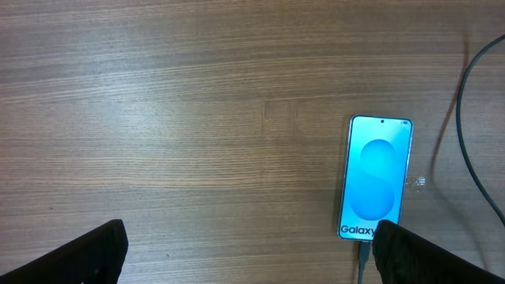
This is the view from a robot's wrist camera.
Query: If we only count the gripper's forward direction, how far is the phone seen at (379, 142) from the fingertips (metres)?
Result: approximately 0.188 m
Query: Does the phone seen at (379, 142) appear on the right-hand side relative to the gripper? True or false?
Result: true
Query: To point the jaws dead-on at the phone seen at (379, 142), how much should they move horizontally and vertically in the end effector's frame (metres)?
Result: right by 0.143 m, down by 0.053 m
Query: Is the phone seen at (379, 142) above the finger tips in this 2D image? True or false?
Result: true
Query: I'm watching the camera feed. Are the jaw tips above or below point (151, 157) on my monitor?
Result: below
